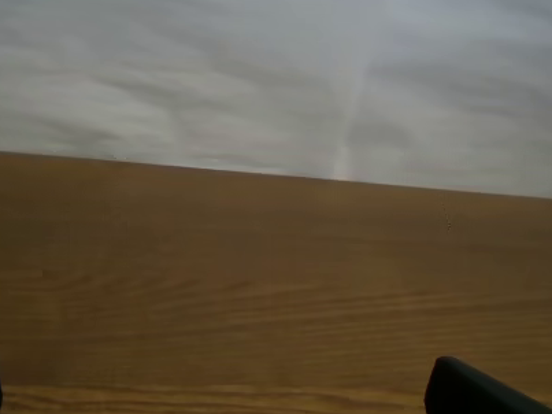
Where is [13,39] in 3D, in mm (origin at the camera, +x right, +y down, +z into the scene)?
(-323, -208, 508)

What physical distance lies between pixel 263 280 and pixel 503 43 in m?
0.478

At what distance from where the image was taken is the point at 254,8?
0.556 m

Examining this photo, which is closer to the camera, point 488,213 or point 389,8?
point 389,8

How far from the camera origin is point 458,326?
0.433 metres

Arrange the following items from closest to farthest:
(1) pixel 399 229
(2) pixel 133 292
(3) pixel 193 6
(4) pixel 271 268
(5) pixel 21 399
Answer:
(5) pixel 21 399
(2) pixel 133 292
(4) pixel 271 268
(3) pixel 193 6
(1) pixel 399 229

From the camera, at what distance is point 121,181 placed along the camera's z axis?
22.04 inches

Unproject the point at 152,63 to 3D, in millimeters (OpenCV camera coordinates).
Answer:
(-159, -185, 561)

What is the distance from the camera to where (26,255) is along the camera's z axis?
389 millimetres

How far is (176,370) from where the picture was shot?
31.2cm

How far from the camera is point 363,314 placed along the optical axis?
41.8 centimetres

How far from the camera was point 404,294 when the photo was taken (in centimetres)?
46.3

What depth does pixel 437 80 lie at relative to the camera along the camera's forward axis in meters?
0.657

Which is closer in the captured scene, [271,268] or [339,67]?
[271,268]

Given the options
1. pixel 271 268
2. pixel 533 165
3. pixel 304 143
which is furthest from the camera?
pixel 533 165

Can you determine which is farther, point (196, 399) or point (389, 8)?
point (389, 8)

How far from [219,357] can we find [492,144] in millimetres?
577

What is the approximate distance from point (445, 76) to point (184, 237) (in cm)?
43.3

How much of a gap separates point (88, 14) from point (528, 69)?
23.44 inches

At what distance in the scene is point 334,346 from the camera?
374 mm

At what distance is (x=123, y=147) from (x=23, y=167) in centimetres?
13.6

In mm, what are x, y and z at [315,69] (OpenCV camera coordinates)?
(50, -183, 611)

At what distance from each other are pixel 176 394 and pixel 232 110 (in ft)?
1.353
